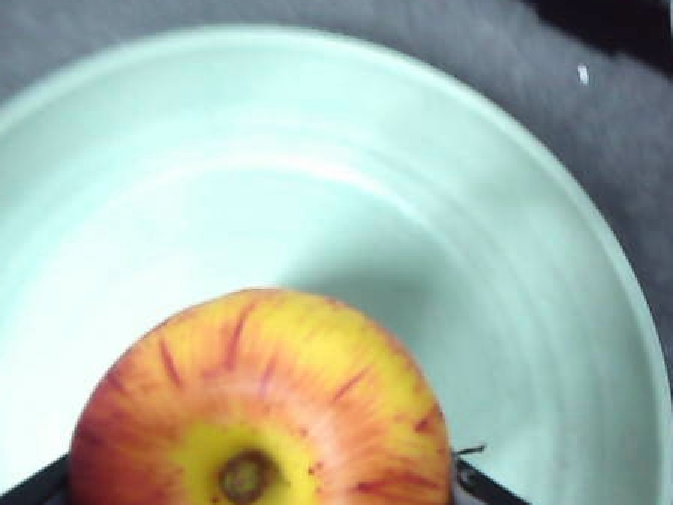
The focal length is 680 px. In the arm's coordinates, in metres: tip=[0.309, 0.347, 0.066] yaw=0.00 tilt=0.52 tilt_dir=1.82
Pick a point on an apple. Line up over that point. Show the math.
Apple: pixel (260, 483)
Spot straight below the gripper: (263, 468)
Offset right in the picture ≈ 0.003 m
Offset up in the picture ≈ -0.001 m
Picture right, in the arm's axes = (cos(yaw), sin(yaw)) = (cos(0.00), sin(0.00)) = (1.000, 0.000)
Picture up, in the arm's axes = (-sin(yaw), cos(yaw)) = (0.000, 1.000)
Move = offset right × picture right + offset up × picture up = 0.003 × (1.000, 0.000) + (-0.001) × (0.000, 1.000) = (0.003, -0.001) m
Target = tip + move = (0.309, 0.347) + (0.003, -0.001) = (0.312, 0.346) m
Length of the move = √(0.003² + (-0.001)²) = 0.003 m
Lined up to begin with (within 0.02 m)? 0.003 < 0.02, so yes
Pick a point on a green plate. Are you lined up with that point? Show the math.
Green plate: pixel (223, 175)
Spot straight below the gripper: (263, 468)
Offset right in the picture ≈ -0.017 m
Offset up in the picture ≈ 0.076 m
Picture right, in the arm's axes = (cos(yaw), sin(yaw)) = (cos(0.00), sin(0.00)) = (1.000, 0.000)
Picture up, in the arm's axes = (-sin(yaw), cos(yaw)) = (0.000, 1.000)
Move = offset right × picture right + offset up × picture up = -0.017 × (1.000, 0.000) + 0.076 × (0.000, 1.000) = (-0.017, 0.076) m
Target = tip + move = (0.309, 0.347) + (-0.017, 0.076) = (0.292, 0.423) m
Length of the move = √((-0.017)² + 0.076²) = 0.078 m
Lined up (within 0.02 m)? 0.078 ≥ 0.02, so no
